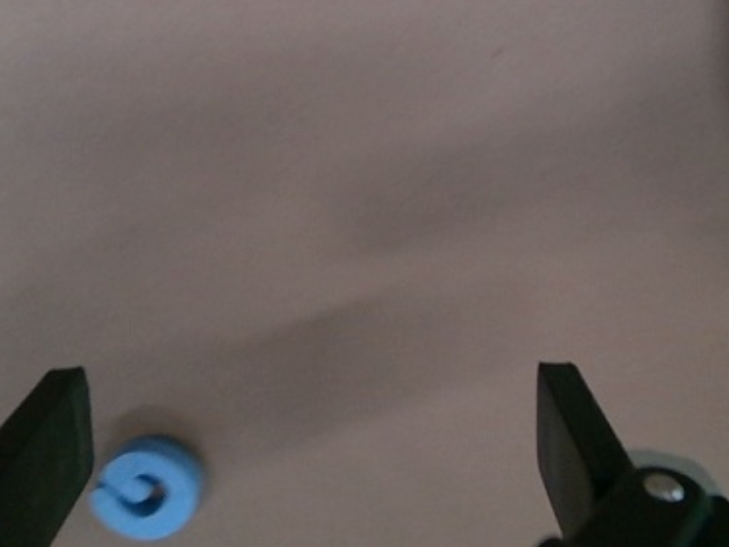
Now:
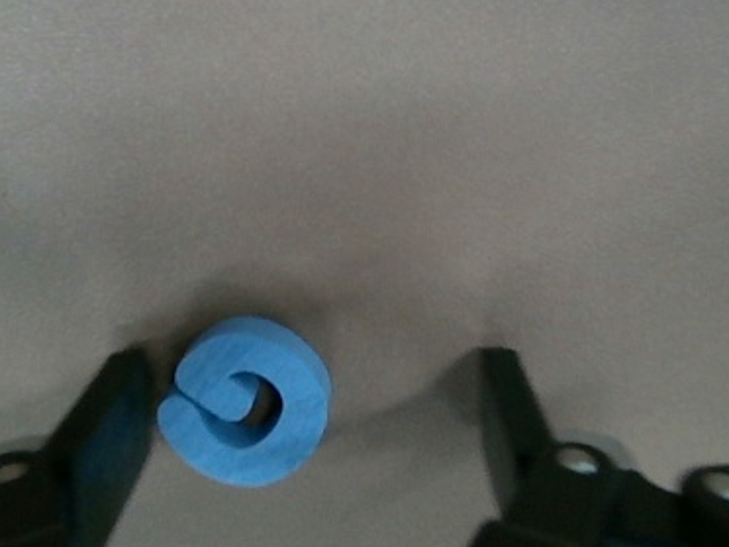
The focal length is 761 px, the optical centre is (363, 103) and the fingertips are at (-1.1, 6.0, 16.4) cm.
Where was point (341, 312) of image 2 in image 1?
[234, 429]
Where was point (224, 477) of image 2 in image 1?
[131, 535]
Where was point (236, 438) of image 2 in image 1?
[138, 512]
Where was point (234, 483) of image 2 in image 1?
[137, 538]
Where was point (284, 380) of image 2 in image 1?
[170, 480]
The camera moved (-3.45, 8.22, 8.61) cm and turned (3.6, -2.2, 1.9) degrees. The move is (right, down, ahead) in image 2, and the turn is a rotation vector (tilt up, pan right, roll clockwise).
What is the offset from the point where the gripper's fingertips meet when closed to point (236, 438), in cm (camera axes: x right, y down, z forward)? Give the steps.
Match in image 1: (138, 512)
Lens distortion: small
With the camera's turn undone = (138, 512) rotated by (-3.6, 2.2, -1.9) degrees = (177, 578)
Parallax in y = 578 - 438 = 140 px
Pixels from centre = 578 - 103 = 475 px
Depth = (focal length · move down - pixels from centre · move ahead) / parallax = (761 · 8.22 - 475 · 8.61) / 140 = (6255.42 - 4089.75) / 140 = 2165.67 / 140 = 15.5 cm
Right of the camera = (x - centre x) · depth / focal length = (236 - 363) · 15.5 / 761 = -2.6 cm
Down from the camera = (y - centre y) · depth / focal length = (438 - 103) · 15.5 / 761 = 6.8 cm
Offset = (right, down, depth) - fingertips = (-2.6, 6.8, 15.5) - (-1.1, 6.0, 16.4) = (-1.5, 0.8, -0.9) cm
Is that point where the fingertips would close? yes
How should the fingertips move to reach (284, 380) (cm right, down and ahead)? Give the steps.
Match in image 1: (170, 480)
Lens distortion: small
With the camera's turn undone = (170, 480) rotated by (-3.6, 2.2, -1.9) degrees = (208, 544)
Parallax in y = 544 - 380 = 164 px
Pixels from centre = 544 - 103 = 441 px
Depth = (focal length · move down - pixels from centre · move ahead) / parallax = (761 · 8.22 - 441 · 8.61) / 164 = (6255.42 - 3797.01) / 164 = 2458.41 / 164 = 15.0 cm
Right of the camera = (x - centre x) · depth / focal length = (284 - 363) · 15.0 / 761 = -1.6 cm
Down from the camera = (y - centre y) · depth / focal length = (380 - 103) · 15.0 / 761 = 5.5 cm
Offset = (right, down, depth) - fingertips = (-1.6, 5.5, 15.0) - (-1.1, 6.0, 16.4) = (-0.5, -0.5, -1.4) cm
Is that point where the fingertips would close? yes
